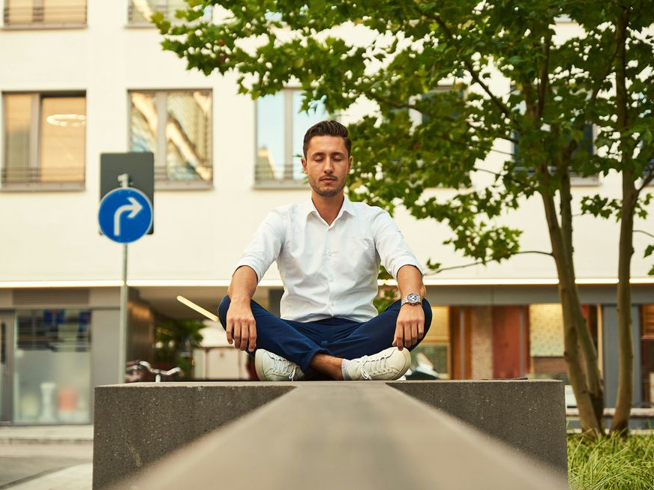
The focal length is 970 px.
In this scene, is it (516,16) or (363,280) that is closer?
(363,280)

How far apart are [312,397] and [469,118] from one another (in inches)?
362

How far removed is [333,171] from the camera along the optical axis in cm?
464

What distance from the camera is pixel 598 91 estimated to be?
30.6 ft

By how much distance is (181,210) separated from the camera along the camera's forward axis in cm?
2027

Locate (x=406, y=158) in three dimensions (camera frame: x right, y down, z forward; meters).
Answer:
(0.83, -0.90, 10.17)

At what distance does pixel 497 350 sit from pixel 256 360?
55.2ft

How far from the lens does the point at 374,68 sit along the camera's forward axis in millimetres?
20362

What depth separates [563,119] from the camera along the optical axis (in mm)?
8348

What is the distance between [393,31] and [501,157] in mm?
12224

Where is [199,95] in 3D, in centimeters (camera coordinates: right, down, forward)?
(-269, -315, 2051)

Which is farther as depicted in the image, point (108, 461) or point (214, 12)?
point (214, 12)

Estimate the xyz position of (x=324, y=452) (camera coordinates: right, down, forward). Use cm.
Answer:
(0, 14, 68)

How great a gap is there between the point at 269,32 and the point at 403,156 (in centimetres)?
226

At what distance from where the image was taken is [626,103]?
29.2 ft

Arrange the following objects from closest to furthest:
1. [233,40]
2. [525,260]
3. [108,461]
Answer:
1. [108,461]
2. [233,40]
3. [525,260]

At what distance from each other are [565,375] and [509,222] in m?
3.41

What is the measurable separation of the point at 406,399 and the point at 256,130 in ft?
64.6

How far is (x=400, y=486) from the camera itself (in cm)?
61

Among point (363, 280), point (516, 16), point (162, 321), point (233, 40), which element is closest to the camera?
point (363, 280)

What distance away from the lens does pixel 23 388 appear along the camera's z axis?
2003 cm

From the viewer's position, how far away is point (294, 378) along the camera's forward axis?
416 cm
